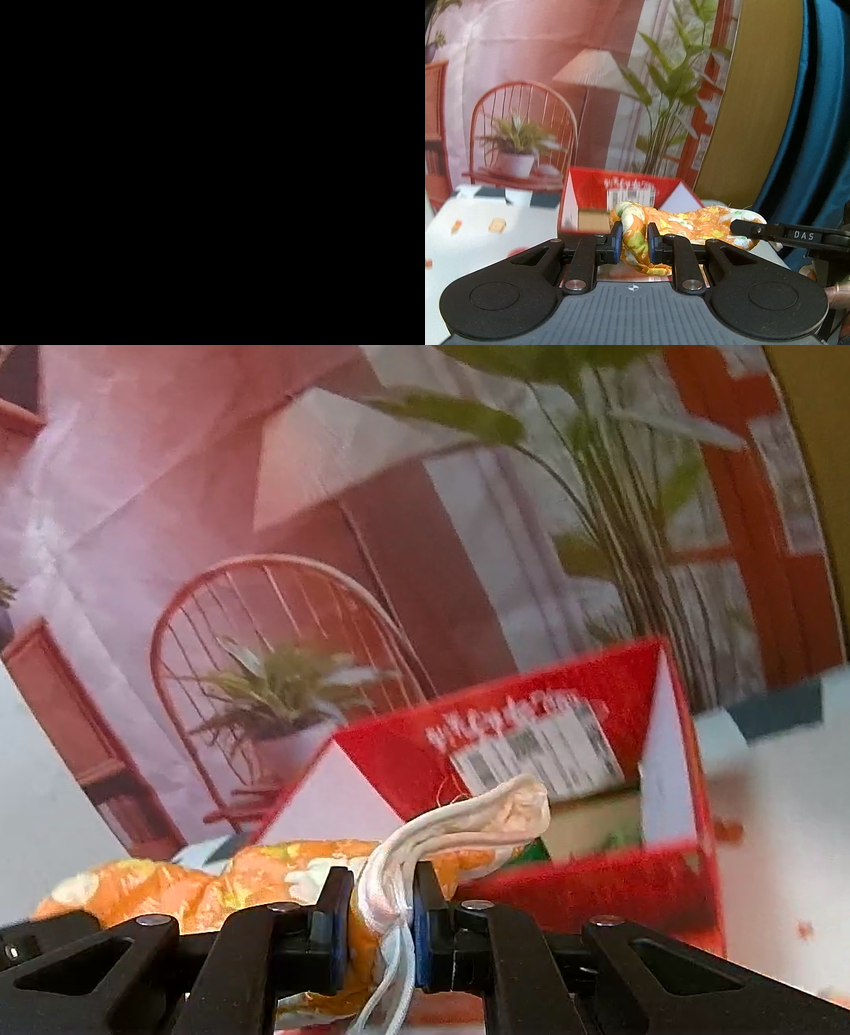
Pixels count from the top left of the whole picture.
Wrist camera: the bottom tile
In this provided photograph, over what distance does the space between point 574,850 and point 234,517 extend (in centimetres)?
55.0

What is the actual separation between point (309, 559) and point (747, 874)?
573 mm

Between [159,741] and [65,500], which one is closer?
[65,500]

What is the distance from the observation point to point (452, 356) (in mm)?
555

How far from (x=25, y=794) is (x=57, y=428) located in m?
0.813

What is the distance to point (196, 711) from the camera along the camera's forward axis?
2.807 ft

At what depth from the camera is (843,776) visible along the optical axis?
36.9 cm

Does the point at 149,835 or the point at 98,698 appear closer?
the point at 98,698

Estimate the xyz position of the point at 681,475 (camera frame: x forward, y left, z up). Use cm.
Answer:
(55.1, -26.6, 22.5)

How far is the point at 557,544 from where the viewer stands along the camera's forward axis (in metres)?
0.627

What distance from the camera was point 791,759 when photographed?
1.371 feet

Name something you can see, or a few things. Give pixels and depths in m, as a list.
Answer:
- strawberry box (608, 884): 0.244 m

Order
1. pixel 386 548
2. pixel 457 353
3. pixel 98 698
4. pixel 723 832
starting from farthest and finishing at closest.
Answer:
pixel 98 698 > pixel 386 548 > pixel 457 353 > pixel 723 832

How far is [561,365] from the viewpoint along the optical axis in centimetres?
53.4

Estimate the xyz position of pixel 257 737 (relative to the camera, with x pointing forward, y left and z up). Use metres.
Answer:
(0.847, 0.242, -0.068)

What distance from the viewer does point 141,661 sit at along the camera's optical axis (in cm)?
84.0

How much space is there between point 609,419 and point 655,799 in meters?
0.389

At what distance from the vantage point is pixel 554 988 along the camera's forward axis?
0.069m
